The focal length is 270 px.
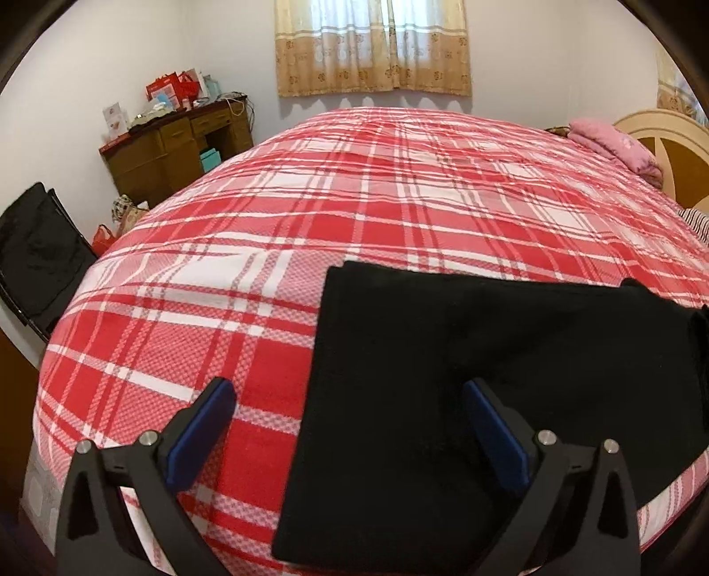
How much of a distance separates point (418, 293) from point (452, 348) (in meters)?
0.03

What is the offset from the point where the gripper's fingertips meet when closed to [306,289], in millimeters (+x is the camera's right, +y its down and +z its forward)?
(-20, -42, 7)

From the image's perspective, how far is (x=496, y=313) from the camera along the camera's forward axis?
11.0 centimetres

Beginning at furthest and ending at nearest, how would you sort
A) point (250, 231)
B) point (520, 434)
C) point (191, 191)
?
point (191, 191)
point (250, 231)
point (520, 434)

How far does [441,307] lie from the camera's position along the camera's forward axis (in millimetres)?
111

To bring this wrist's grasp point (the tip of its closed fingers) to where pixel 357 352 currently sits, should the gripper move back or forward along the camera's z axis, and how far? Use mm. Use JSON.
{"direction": "back", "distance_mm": 31}

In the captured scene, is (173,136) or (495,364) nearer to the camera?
(495,364)

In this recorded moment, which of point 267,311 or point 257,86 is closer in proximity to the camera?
point 267,311

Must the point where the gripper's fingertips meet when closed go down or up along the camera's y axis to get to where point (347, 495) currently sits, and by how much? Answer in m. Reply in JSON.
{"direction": "down", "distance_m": 0.023}

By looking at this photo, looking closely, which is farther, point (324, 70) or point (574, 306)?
point (324, 70)

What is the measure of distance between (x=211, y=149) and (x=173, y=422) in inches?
83.41

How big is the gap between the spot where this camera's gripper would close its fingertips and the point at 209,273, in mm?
96

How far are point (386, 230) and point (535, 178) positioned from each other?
31.7 centimetres

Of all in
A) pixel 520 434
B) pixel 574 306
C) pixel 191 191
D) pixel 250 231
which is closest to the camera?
pixel 520 434

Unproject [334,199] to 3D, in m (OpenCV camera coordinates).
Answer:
(-0.010, -0.090, 0.224)

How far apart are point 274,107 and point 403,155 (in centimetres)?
205.0

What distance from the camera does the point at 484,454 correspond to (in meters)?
0.08

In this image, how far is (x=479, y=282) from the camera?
120mm

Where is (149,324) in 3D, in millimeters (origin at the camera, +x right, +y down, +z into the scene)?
(-110, 12, 122)

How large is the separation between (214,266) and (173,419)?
10.0cm

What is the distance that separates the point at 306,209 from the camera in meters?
0.21

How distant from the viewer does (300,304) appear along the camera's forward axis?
131 mm

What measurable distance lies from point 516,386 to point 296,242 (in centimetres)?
14.8

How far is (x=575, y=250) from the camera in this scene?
18.0 centimetres

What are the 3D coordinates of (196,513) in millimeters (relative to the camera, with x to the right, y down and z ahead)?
(-55, 77, 66)

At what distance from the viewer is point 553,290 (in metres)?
0.12

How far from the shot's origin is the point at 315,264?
5.90 inches
